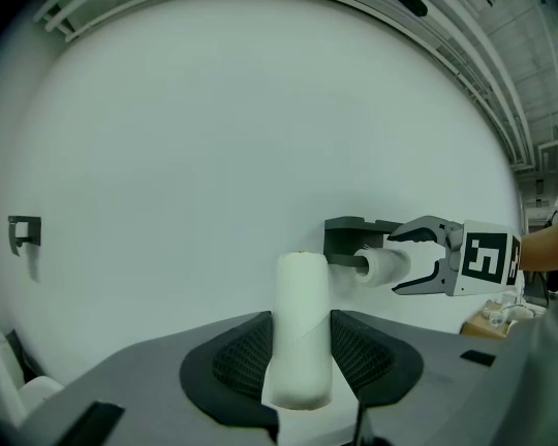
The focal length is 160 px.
Determine whether the point at 258,129 is positioned at a distance of less than 80 cm from the camera.
Answer:
Yep.
Determine whether the empty tube at 303,321 is positioned at a distance of less than 4 cm from the camera.
Answer:
Nope.
Determine whether the point at 297,324 is positioned at a distance of less than 6 cm from the camera.
Answer:
Nope.
Determine whether the point at 411,156 is positioned at a distance of less than 23 cm from the camera.
Answer:
Nope.
